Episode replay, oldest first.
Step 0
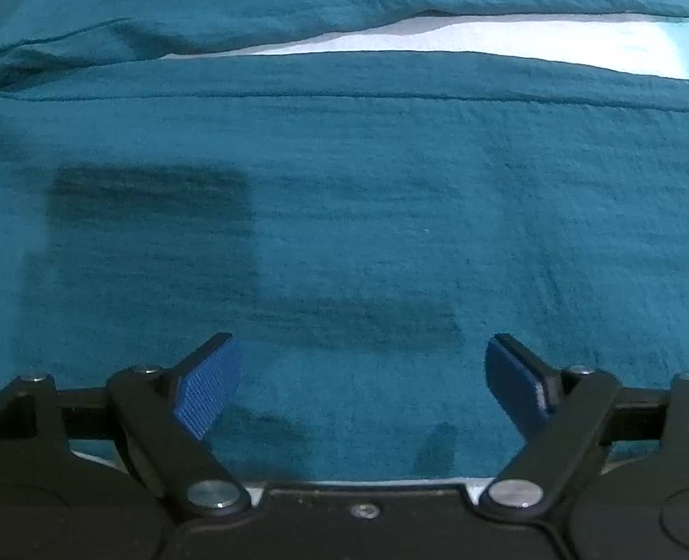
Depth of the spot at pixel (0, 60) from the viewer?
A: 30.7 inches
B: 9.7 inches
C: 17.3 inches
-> B
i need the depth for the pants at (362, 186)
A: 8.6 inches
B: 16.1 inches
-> A
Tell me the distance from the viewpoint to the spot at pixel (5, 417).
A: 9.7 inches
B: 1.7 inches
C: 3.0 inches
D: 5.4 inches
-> C
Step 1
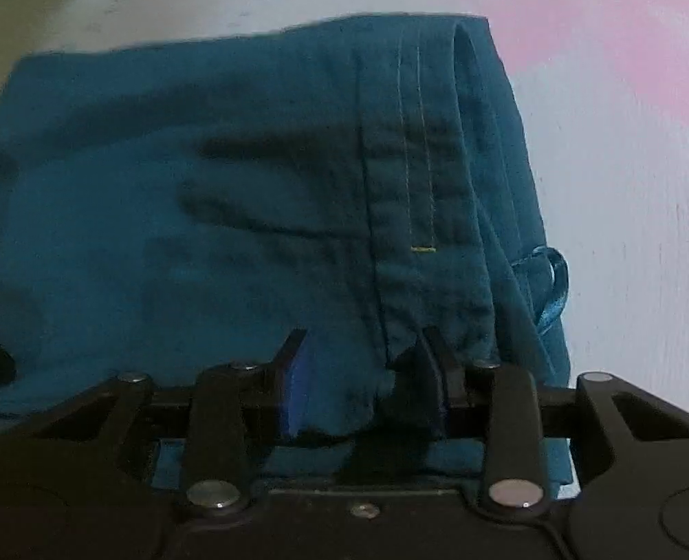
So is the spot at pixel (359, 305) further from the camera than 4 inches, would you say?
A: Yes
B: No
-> A
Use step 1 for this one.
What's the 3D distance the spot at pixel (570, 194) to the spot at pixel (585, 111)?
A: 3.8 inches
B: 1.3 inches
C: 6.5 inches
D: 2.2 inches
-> D
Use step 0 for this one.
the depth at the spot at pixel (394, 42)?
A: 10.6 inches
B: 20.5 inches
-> A
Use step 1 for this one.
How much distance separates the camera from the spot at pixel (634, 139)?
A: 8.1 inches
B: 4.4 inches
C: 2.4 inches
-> A
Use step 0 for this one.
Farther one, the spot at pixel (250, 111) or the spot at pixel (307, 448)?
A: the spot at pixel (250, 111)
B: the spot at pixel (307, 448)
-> A
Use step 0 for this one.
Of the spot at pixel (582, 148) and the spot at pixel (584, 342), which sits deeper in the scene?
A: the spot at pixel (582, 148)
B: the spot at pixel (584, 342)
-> A
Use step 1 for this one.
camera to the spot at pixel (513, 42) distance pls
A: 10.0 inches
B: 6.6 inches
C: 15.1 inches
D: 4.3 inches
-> A
